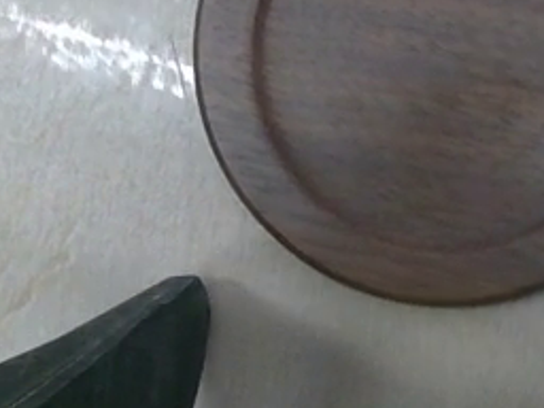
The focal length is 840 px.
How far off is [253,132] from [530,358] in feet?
0.210

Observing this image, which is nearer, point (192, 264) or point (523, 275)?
point (523, 275)

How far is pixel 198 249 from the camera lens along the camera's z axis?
0.160 metres

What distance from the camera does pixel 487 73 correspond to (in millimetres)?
142

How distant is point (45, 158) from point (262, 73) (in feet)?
0.148

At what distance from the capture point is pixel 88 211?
165 mm

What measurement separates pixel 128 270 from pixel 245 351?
2.6 cm

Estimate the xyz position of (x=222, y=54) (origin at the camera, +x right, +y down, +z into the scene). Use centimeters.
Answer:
(-0.8, -2.6, 15.1)

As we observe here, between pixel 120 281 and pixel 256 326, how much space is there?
2.7 centimetres

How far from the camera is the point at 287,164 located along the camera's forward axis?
15.0 cm

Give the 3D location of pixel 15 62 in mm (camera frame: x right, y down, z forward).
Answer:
(-47, -26, 167)

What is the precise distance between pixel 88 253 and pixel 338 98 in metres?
0.056

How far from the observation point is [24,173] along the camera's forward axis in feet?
0.549

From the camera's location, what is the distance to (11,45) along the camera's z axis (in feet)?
0.549

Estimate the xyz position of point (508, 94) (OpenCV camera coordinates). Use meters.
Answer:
(0.041, -0.019, 0.141)

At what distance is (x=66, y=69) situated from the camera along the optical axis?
0.165 m

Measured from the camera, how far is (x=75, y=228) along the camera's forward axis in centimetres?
16.6

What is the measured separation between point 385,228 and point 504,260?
2.2 centimetres

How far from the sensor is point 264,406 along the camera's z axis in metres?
0.158
